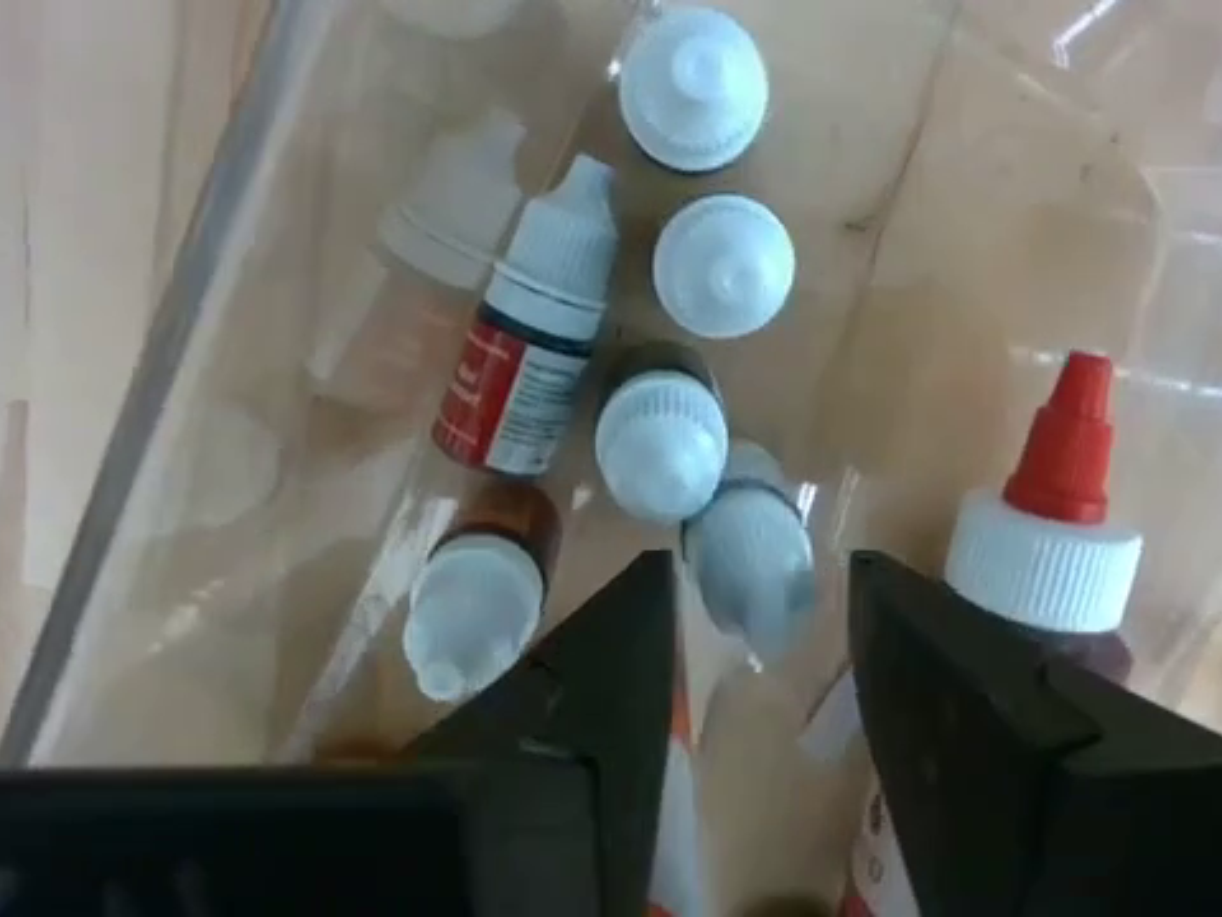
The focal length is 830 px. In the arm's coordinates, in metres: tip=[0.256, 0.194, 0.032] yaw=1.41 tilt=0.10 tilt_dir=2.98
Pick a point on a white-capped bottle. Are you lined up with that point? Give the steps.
White-capped bottle: at (752, 546)
Spot straight below the gripper: (779, 594)
Error right in the picture ≈ -0.003 m
Error up in the picture ≈ 0.006 m
Picture right, in the arm's axes = (cos(yaw), sin(yaw)) = (cos(1.41), sin(1.41)) = (0.160, 0.987)
Picture up, in the arm's axes = (-sin(yaw), cos(yaw)) = (-0.987, 0.160)
Move = error right × picture right + error up × picture up = -0.003 × (0.160, 0.987) + 0.006 × (-0.987, 0.160) = (-0.006, -0.002) m
New position = tip + move = (0.256, 0.194) + (-0.006, -0.002) = (0.250, 0.192) m
Length of the move = √((-0.006)² + (-0.002)²) = 0.006 m
Lined up (within 0.02 m)? 0.006 < 0.02, so yes
